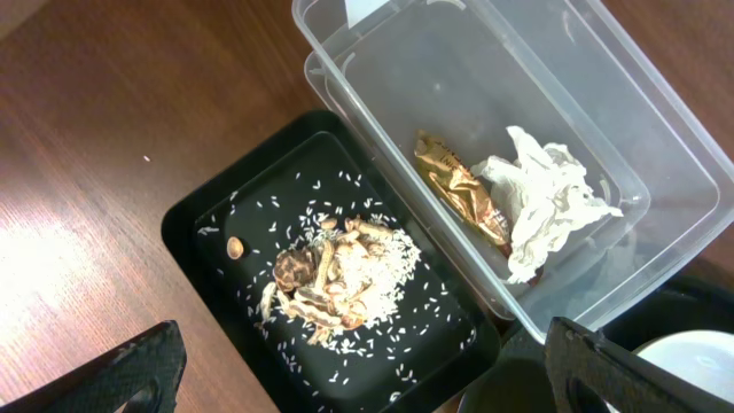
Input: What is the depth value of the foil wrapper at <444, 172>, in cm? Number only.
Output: 33.4
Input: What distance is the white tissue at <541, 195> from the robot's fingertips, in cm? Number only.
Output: 26.6
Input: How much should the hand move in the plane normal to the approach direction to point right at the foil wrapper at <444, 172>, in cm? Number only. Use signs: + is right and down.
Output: 6.8, 4.7
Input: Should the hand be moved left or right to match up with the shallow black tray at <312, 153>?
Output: left
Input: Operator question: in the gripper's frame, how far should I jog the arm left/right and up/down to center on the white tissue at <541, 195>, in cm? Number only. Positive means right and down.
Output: 14.6, 5.6
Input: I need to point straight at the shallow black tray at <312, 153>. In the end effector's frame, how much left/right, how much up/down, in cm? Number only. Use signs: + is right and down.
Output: -5.4, 4.0
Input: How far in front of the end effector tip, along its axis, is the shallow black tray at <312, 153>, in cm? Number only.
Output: 27.8
